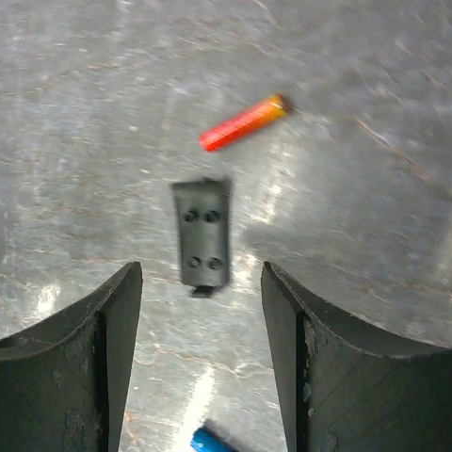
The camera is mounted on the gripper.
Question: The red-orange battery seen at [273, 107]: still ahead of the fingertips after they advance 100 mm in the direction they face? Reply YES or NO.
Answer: NO.

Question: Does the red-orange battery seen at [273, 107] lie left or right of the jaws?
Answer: Right.

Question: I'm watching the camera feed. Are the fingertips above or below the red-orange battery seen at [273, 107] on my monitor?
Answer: Below.

